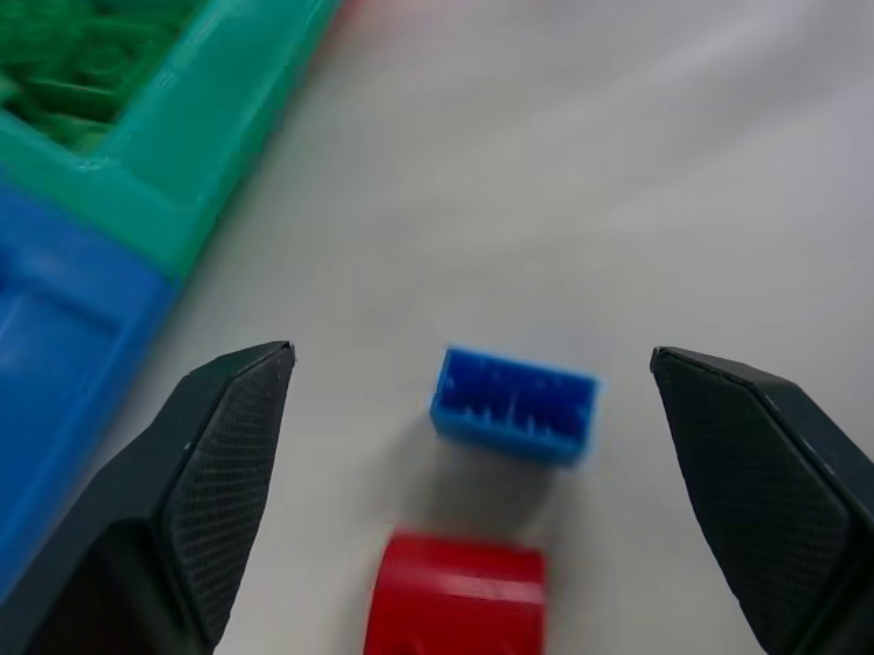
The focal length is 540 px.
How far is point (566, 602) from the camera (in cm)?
10.9
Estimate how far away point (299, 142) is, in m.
0.187
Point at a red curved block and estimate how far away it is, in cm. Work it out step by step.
Position in the image: (447, 597)
Edge pixels: (373, 594), (545, 594)
Apparent size = 545 - 373 = 172 px
Real size ≈ 3.3 cm
Depth = focal length · real size / apparent size = 540 · 3.3 / 172 = 10.4 cm
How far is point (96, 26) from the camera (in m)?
0.192
